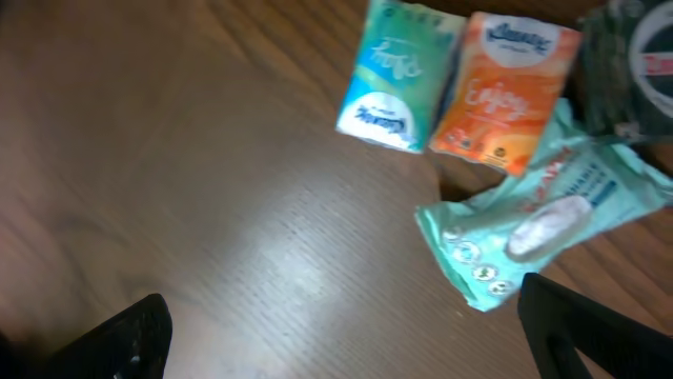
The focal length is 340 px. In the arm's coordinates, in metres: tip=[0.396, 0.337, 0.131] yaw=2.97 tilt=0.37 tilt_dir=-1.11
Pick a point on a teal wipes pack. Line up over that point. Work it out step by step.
Teal wipes pack: pixel (547, 220)
Spot straight below the gripper: (381, 215)
Offset right in the image ≈ 0.087 m
Offset up in the image ≈ 0.010 m
Image right, in the arm's axes = (cos(yaw), sin(yaw)) = (cos(2.97), sin(2.97)) = (-0.985, 0.171)
Image up, in the arm's axes = (-sin(yaw), cos(yaw)) = (-0.171, -0.985)
Move = offset right × image right + offset up × image up = 0.087 × (-0.985, 0.171) + 0.010 × (-0.171, -0.985) = (-0.087, 0.005) m
Goal = tip + move = (0.396, 0.337) + (-0.087, 0.005) = (0.309, 0.342) m
Distance to move = √((-0.087)² + 0.005²) = 0.087 m
Lined up before the move (within 0.02 m)? 0.087 ≥ 0.02, so no
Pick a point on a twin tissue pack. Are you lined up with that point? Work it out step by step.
Twin tissue pack: pixel (452, 90)
Spot straight below the gripper: (381, 215)
Offset right in the image ≈ 0.039 m
Offset up in the image ≈ 0.075 m
Image right, in the arm's axes = (cos(yaw), sin(yaw)) = (cos(2.97), sin(2.97)) = (-0.985, 0.171)
Image up, in the arm's axes = (-sin(yaw), cos(yaw)) = (-0.171, -0.985)
Move = offset right × image right + offset up × image up = 0.039 × (-0.985, 0.171) + 0.075 × (-0.171, -0.985) = (-0.051, -0.067) m
Goal = tip + move = (0.396, 0.337) + (-0.051, -0.067) = (0.345, 0.270) m
Distance to move = √((-0.051)² + (-0.067)²) = 0.084 m
Lined up (within 0.02 m)? 0.084 ≥ 0.02, so no
